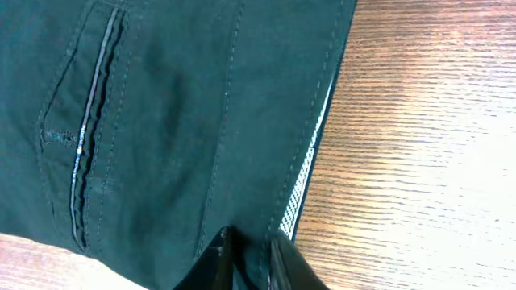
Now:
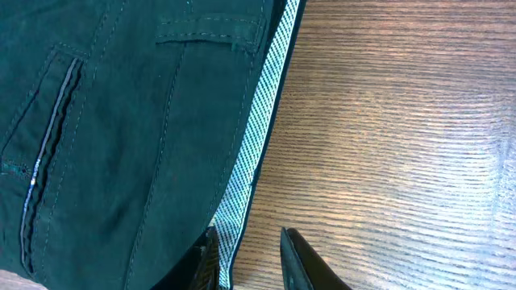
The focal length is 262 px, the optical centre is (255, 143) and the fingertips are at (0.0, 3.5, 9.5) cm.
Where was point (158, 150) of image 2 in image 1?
[222, 106]
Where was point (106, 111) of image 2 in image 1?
[157, 65]
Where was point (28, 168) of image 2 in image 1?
[73, 136]
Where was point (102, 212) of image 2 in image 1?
[163, 177]
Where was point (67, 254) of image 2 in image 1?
[126, 223]
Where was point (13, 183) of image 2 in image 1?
[58, 152]
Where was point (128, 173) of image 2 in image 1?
[189, 133]
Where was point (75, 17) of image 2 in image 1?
out of view
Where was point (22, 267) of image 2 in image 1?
[75, 241]
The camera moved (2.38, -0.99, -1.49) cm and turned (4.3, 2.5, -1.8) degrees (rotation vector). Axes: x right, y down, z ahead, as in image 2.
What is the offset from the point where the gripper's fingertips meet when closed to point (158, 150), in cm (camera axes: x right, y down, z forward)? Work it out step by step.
Same point in image 1: (222, 106)
Lens distortion: small
Corrected for the turn = (222, 106) rotated by (-4.3, -2.5, 1.8) degrees = (211, 125)
Shift in x = 211 - 158 = 53 px
Pixels from centre = 211 - 255 = -44 px
Depth = (focal length * move right - pixels from centre * move ahead) / shift = (262 * 2.38 - (-44) * (-1.49)) / 53 = (623.56 - 65.56) / 53 = 558 / 53 = 10.5 cm
Right of the camera = (x - centre x) * depth / focal length = (158 - 255) * 10.5 / 262 = -3.9 cm
Down from the camera = (y - centre y) * depth / focal length = (150 - 143) * 10.5 / 262 = 0.3 cm
Offset = (right, down, depth) - fingertips = (-3.9, 0.3, 10.5) - (0.0, 3.5, 9.5) = (-3.9, -3.2, 1.0) cm
If I closed now, would that point be between the fingertips? no
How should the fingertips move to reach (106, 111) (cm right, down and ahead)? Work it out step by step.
Same point in image 1: (157, 65)
Lens distortion: small
Corrected for the turn = (157, 65) rotated by (-4.3, -2.5, 1.8) degrees = (148, 82)
Shift in x = 148 - 106 = 42 px
Pixels from centre = 148 - 255 = -107 px
Depth = (focal length * move right - pixels from centre * move ahead) / shift = (262 * 2.38 - (-107) * (-1.49)) / 42 = (623.56 - 159.43) / 42 = 464.13 / 42 = 11.1 cm
Right of the camera = (x - centre x) * depth / focal length = (106 - 255) * 11.1 / 262 = -6.3 cm
Down from the camera = (y - centre y) * depth / focal length = (111 - 143) * 11.1 / 262 = -1.4 cm
Offset = (right, down, depth) - fingertips = (-6.3, -1.4, 11.1) - (0.0, 3.5, 9.5) = (-6.3, -4.9, 1.6) cm
If I closed now, would that point be between the fingertips? no
